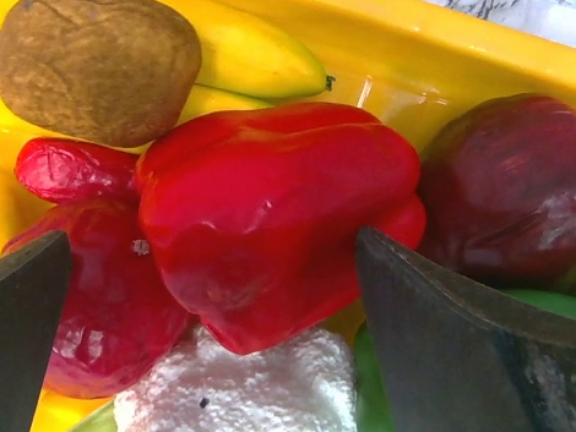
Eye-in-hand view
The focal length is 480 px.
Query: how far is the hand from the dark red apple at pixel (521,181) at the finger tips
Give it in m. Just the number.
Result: 0.096
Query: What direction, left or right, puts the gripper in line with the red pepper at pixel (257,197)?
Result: right
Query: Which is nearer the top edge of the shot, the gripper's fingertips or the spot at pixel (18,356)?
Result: the gripper's fingertips
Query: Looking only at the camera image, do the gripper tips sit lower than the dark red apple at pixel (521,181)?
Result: yes
